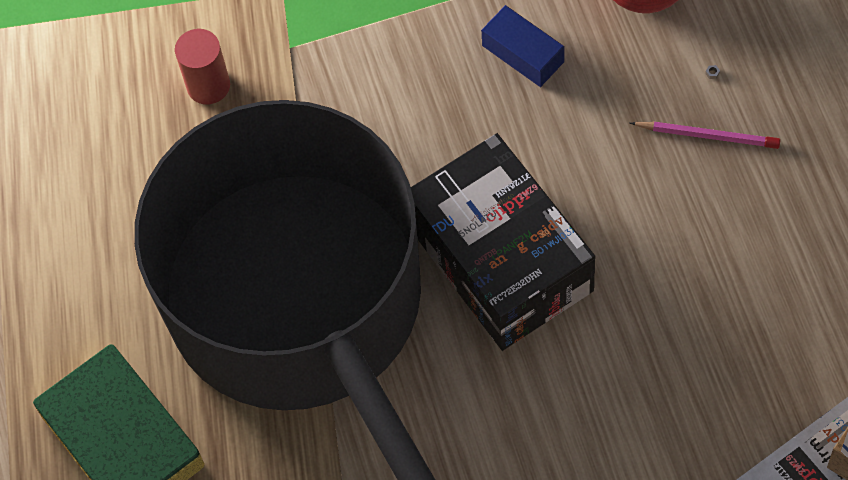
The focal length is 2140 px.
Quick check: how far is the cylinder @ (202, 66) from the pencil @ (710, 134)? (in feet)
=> ~1.3 feet
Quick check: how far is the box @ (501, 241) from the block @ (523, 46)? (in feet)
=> ~0.6 feet
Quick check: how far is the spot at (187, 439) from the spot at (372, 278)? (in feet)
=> ~0.6 feet
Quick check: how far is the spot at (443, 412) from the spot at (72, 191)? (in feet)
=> ~1.1 feet
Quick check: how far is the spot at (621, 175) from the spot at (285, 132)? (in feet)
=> ~0.9 feet
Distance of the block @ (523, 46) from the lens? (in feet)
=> Close to 5.5 feet.
